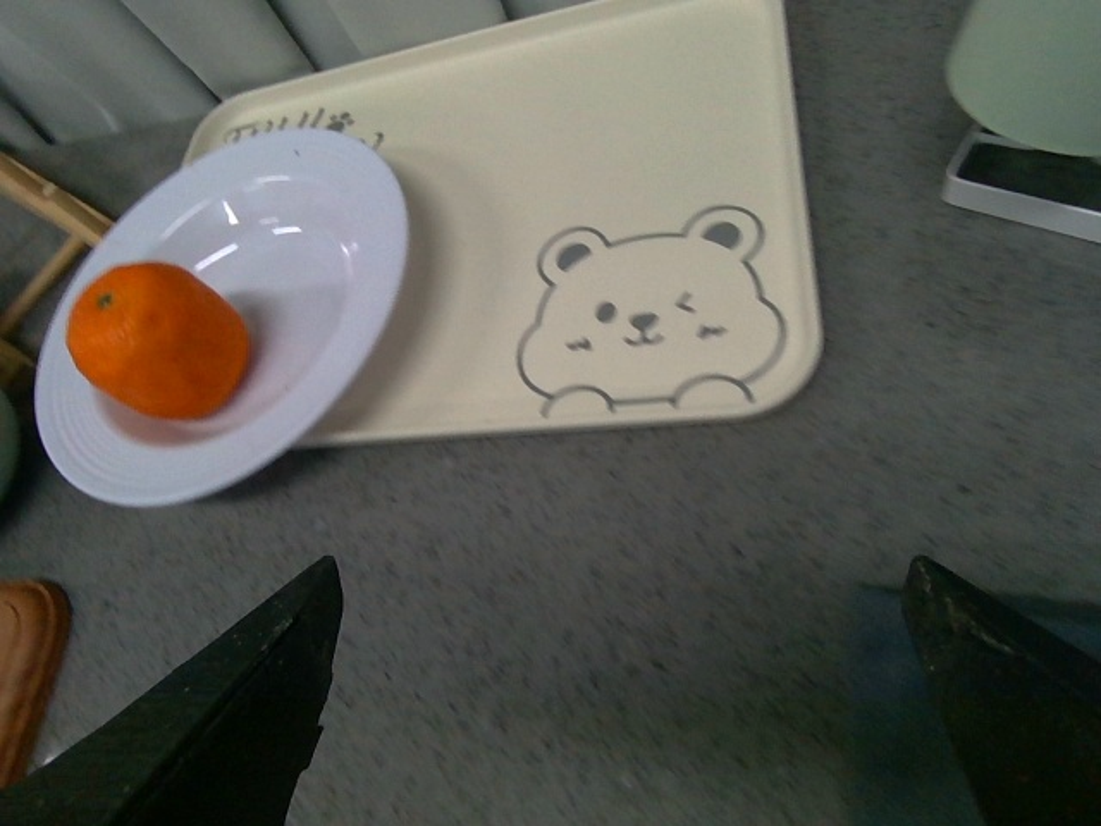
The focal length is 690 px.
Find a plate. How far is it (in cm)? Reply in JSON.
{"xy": [288, 222], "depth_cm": 39.9}
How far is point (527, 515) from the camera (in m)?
0.281
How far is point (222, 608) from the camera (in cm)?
30.8
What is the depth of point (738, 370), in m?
0.275
